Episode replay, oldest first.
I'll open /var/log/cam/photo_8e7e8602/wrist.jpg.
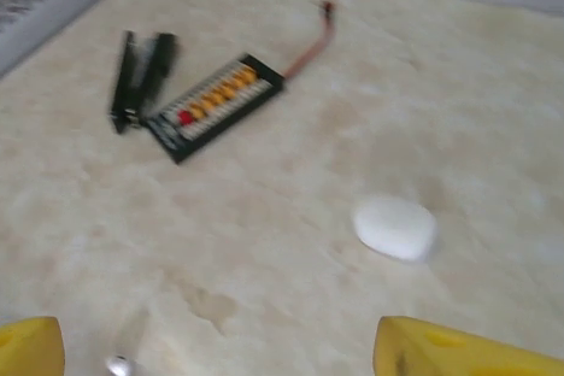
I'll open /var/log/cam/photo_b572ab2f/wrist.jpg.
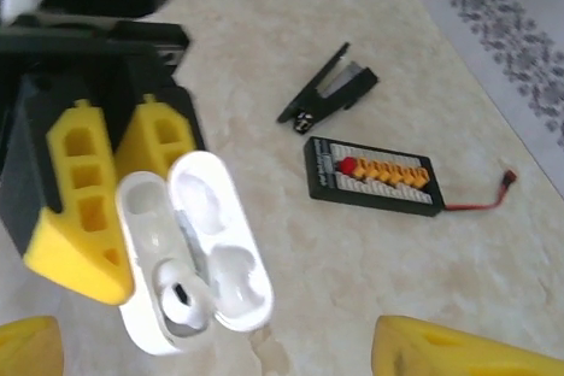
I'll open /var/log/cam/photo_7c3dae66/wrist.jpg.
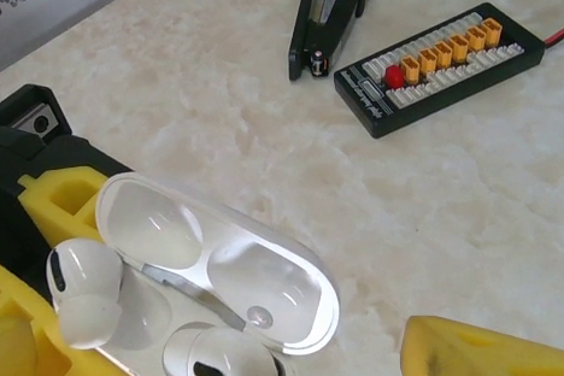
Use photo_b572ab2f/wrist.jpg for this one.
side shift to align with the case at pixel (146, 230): left by 2.3 centimetres
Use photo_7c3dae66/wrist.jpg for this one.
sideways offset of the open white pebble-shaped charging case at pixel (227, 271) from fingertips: right by 0.2 centimetres
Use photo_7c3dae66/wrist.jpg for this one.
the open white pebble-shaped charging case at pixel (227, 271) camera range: 10.1 centimetres
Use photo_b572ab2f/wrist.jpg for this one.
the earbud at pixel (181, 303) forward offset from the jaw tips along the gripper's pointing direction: 4.0 centimetres
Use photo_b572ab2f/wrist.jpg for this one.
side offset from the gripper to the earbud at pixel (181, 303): left by 1.1 centimetres
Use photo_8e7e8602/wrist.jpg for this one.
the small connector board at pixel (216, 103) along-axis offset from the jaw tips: 40.9 centimetres
